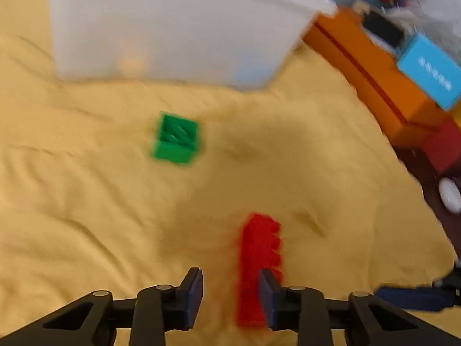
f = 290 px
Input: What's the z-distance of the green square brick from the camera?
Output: 8.2 inches
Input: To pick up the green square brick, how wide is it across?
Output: 1.3 inches
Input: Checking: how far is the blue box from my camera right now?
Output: 11.0 inches
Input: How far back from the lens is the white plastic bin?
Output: 8.3 inches
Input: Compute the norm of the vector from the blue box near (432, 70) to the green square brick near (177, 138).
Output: 13.4 inches
